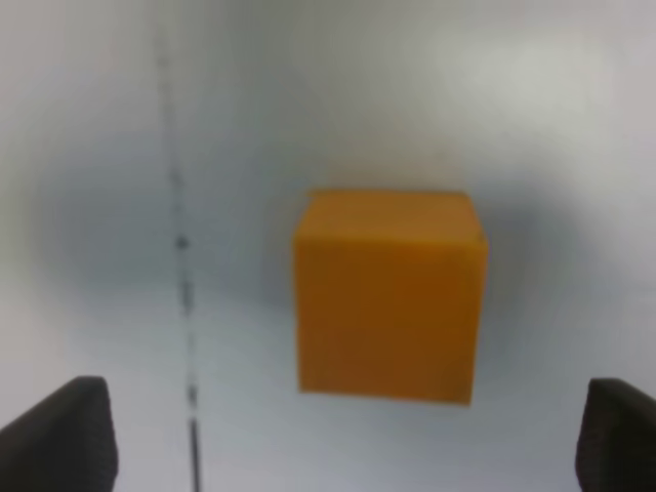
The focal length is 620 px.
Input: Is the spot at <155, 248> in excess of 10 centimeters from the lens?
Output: yes
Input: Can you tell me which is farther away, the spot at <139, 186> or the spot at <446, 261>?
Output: the spot at <139, 186>
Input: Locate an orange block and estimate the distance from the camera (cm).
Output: <388, 297>, 15.5 centimeters
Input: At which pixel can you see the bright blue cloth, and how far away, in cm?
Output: I don't see a bright blue cloth.
